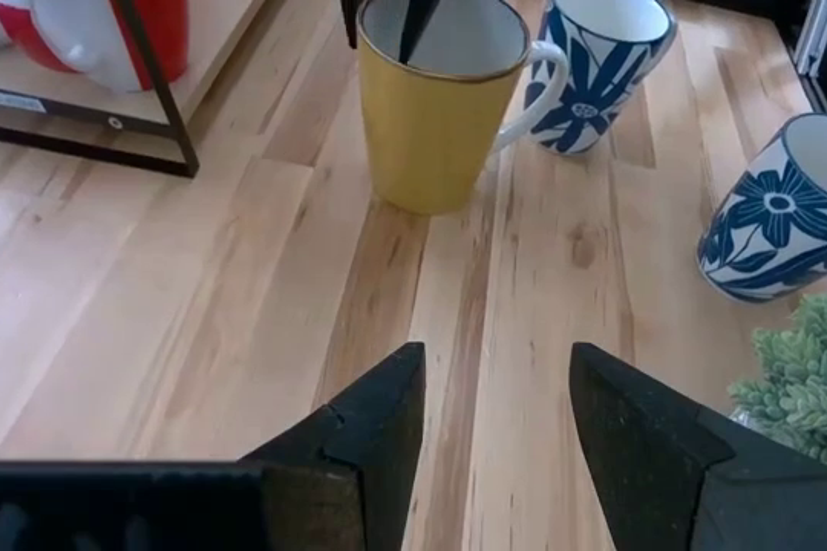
Ignoring the half of the frame that the red mug at 69,32 is missing from, which half remains to look at, left or right?
Answer: left
If the arm adds an item to the right end of the row formed by the blue mug at 611,32 and the red mug at 69,32, which one does it go next to, the blue mug at 611,32 or the red mug at 69,32?
Answer: the blue mug
If this camera image were flipped horizontally once, which side of the blue mug at 611,32 would the black frame rail at 13,98 be on: left or right?
Answer: right
